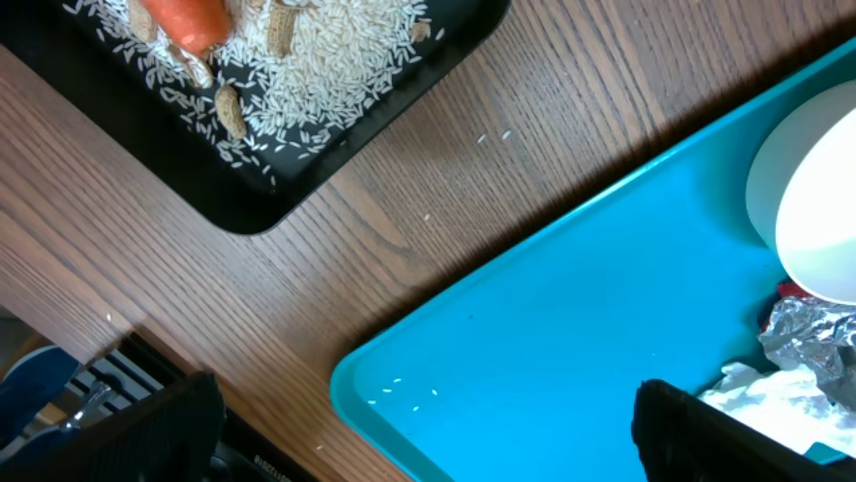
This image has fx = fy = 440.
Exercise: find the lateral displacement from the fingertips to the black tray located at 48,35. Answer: Left 19.2 centimetres.
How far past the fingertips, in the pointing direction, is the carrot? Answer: 13.8 centimetres.
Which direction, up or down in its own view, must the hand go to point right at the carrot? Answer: Up.
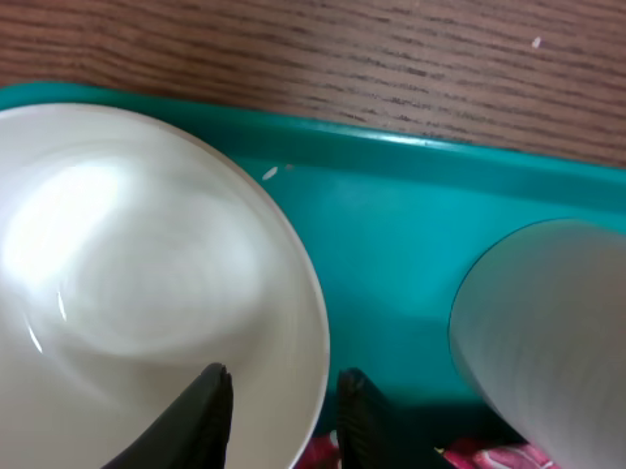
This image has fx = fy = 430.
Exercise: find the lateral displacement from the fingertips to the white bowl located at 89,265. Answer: Left 6.5 centimetres.
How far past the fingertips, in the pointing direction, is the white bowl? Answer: 5.3 centimetres.
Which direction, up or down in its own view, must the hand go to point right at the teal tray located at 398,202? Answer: Up.
